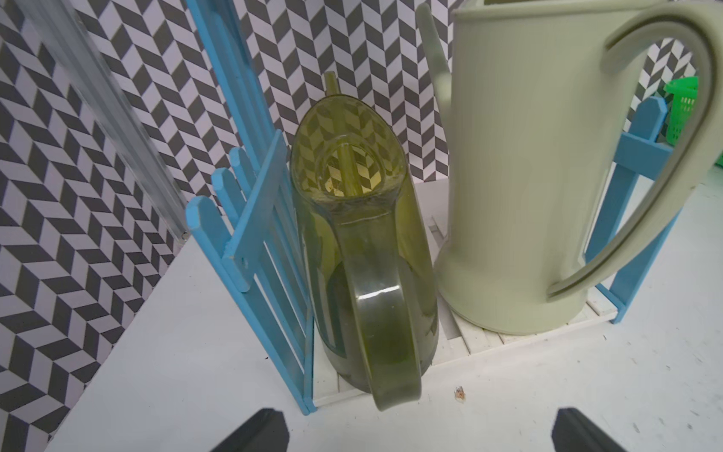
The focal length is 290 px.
Operator: From point (98, 250), how far is point (540, 43)? Measure in mm. Tell me briefly.
Robot: Best guess: 501 millimeters.
Operator: Could you estimate how far point (110, 61) is from the camera? Measure in mm. Tell me briefly.
Robot: I'd say 438 millimeters.
Operator: Point (618, 170) vs point (96, 246), which is nearer the lens? Tell me briefly.
Robot: Point (618, 170) is closest.
